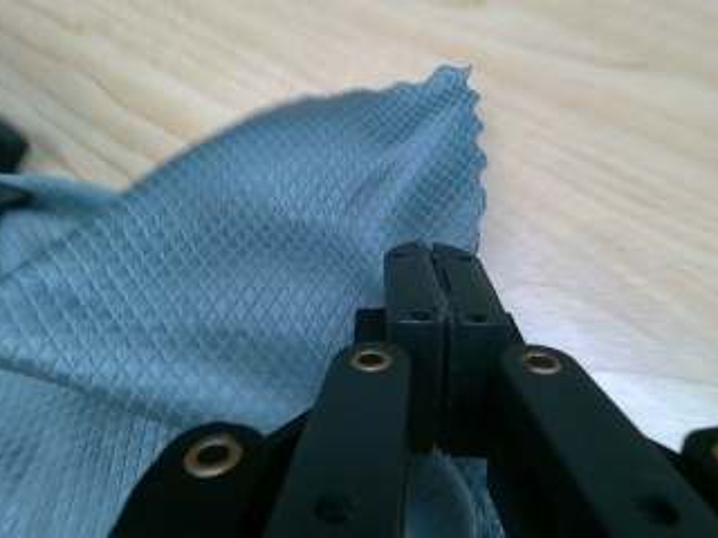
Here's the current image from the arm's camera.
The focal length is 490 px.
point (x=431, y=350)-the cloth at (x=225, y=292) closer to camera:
point (x=431, y=350)
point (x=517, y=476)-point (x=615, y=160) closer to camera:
point (x=517, y=476)
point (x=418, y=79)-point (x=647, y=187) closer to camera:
point (x=647, y=187)
